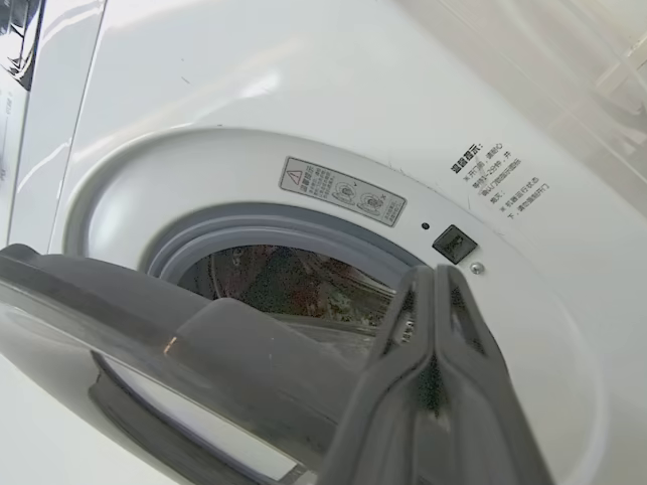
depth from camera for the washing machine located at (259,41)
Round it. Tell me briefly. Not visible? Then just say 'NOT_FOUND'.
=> The washing machine located at (259,41) sits about 26 cm away.
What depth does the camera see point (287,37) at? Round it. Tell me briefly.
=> Somewhere near 25 cm.
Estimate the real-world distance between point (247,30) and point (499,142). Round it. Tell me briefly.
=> It comes to 14 cm.
